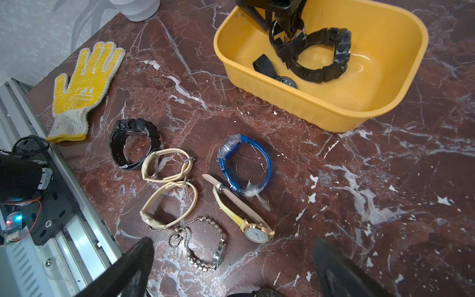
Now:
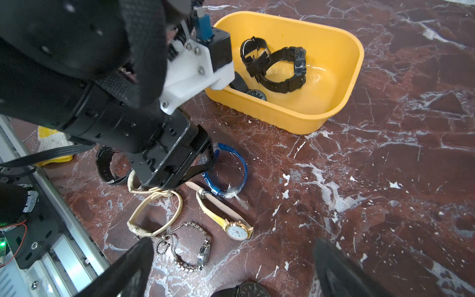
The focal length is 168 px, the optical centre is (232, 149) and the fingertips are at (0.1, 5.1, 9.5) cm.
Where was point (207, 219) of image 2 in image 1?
[224, 216]
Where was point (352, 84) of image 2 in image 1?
[409, 80]
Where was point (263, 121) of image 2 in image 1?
[291, 113]
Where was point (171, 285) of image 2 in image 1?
[183, 280]
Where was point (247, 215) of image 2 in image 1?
[267, 217]
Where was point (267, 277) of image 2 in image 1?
[286, 286]
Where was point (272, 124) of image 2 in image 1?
[301, 118]
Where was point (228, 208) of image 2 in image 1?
[247, 207]
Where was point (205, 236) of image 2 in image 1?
[221, 235]
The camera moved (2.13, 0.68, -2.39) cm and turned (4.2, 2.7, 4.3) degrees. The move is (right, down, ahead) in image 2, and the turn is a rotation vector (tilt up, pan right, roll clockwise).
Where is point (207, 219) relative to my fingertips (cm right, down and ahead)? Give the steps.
In image 1: (224, 216)
Lens distortion: small
Without the rotation = (224, 216) rotated by (-4.2, -2.7, -4.3) degrees = (221, 232)
Disparity in x = 221 - 207 = 14 px
Pixels from centre = 221 - 232 = -11 px
Depth = (focal length × move right - pixels from centre × move ahead) / disparity = (168 × 2.13 - (-11) × (-2.39)) / 14 = (357.84 - 26.29) / 14 = 331.55 / 14 = 23.7 cm
Right of the camera ≈ -3.4 cm
Down from the camera ≈ 9.2 cm
From the fingertips = (right, down, depth) - fingertips = (-3.4, 9.2, 23.7) - (0.1, 5.1, 9.5) = (-3.5, 4.1, 14.2) cm
Between the fingers? no
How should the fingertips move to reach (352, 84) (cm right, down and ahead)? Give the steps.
In image 1: (409, 80)
Lens distortion: small
Without the rotation = (409, 80) rotated by (-4.2, -2.7, -4.3) degrees = (384, 85)
Disparity in x = 384 - 352 = 32 px
Pixels from centre = 384 - 232 = 152 px
Depth = (focal length × move right - pixels from centre × move ahead) / disparity = (168 × 2.13 - 152 × (-2.39)) / 32 = (357.84 - (-363.28)) / 32 = 721.12 / 32 = 22.5 cm
Right of the camera ≈ 16.2 cm
Down from the camera ≈ -8.1 cm
From the fingertips = (right, down, depth) - fingertips = (16.2, -8.1, 22.5) - (0.1, 5.1, 9.5) = (16.1, -13.2, 13.0) cm
Between the fingers? no
